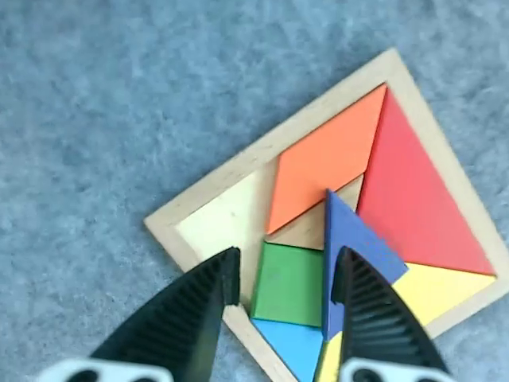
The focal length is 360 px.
The green square is at a depth of 15.2 cm.
Width-wise, the green square comes in at 2.8 cm.
